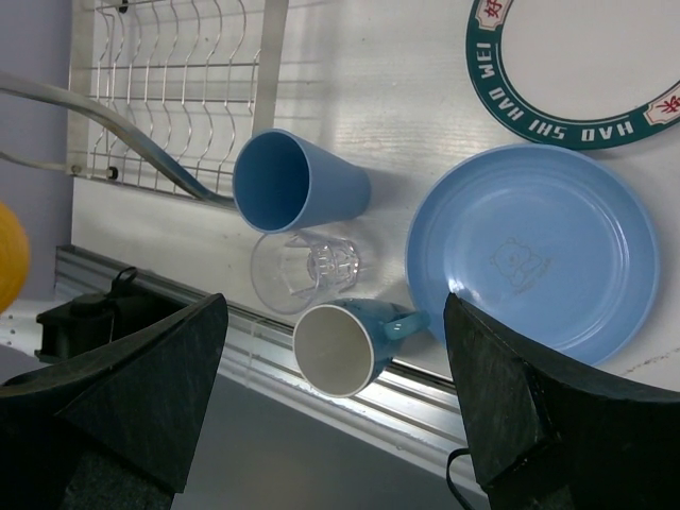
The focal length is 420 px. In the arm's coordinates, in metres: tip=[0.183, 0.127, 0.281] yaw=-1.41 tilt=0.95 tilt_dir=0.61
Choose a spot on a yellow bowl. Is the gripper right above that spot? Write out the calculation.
Yellow bowl: pixel (15, 252)
Where the gripper would land: (500, 260)
Gap right in the image ≈ -0.287 m
Gap up in the image ≈ 0.012 m
Image right, in the arm's axes = (cos(yaw), sin(yaw)) = (cos(-1.41), sin(-1.41)) = (0.160, -0.987)
Image up, in the arm's axes = (-sin(yaw), cos(yaw)) = (0.987, 0.160)
Move = gap right * image right + gap up * image up = -0.287 * (0.160, -0.987) + 0.012 * (0.987, 0.160) = (-0.034, 0.285) m
Goal = tip + move = (0.183, 0.127) + (-0.034, 0.285) = (0.149, 0.412) m
Distance to move = sqrt((-0.034)^2 + 0.285^2) = 0.287 m
Lined up (within 0.02 m)? 0.287 >= 0.02, so no
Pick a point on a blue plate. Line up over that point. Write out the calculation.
Blue plate: pixel (529, 231)
Where the gripper would land: (500, 260)
Gap right in the image ≈ 0.025 m
Gap up in the image ≈ 0.026 m
Image right, in the arm's axes = (cos(yaw), sin(yaw)) = (cos(-1.41), sin(-1.41)) = (0.160, -0.987)
Image up, in the arm's axes = (-sin(yaw), cos(yaw)) = (0.987, 0.160)
Move = gap right * image right + gap up * image up = 0.025 * (0.160, -0.987) + 0.026 * (0.987, 0.160) = (0.030, -0.021) m
Goal = tip + move = (0.183, 0.127) + (0.030, -0.021) = (0.213, 0.106) m
Distance to move = sqrt(0.030^2 + (-0.021)^2) = 0.037 m
Lined up before moving (within 0.02 m)? 0.037 >= 0.02, so no
